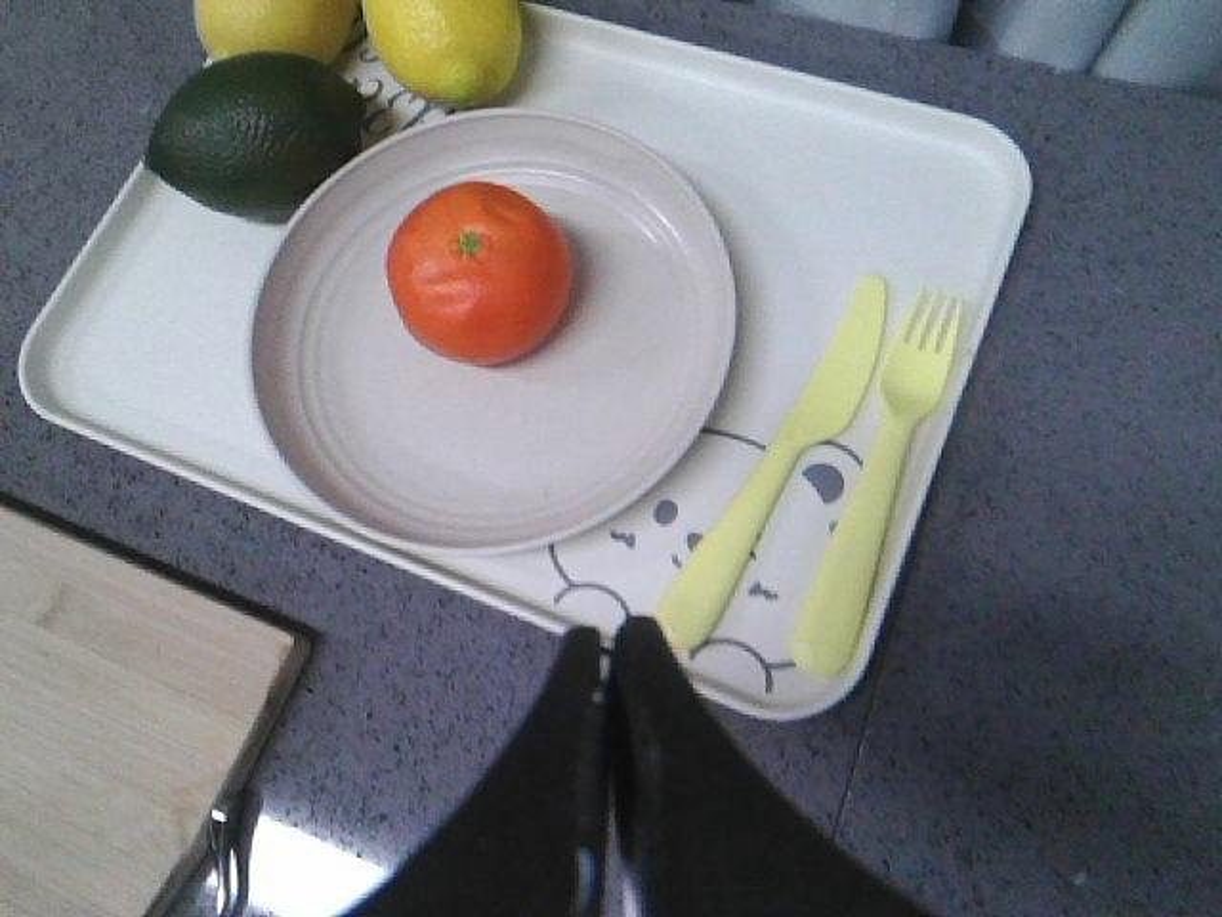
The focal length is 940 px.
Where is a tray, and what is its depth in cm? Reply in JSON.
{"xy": [829, 182], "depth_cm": 40.7}
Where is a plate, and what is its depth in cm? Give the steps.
Location: (434, 453)
Opposite edges: (252, 330), (734, 330)
Size in pixels = 734 - 252 = 482 px
Actual size: about 19.7 cm
Depth = focal length * actual size / size in pixels = 940 * 19.7 / 482 = 38.4 cm
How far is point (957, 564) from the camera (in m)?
0.353
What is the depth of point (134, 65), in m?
0.474
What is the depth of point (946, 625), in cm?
34.6
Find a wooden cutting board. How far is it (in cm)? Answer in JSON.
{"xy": [142, 688], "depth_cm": 35.3}
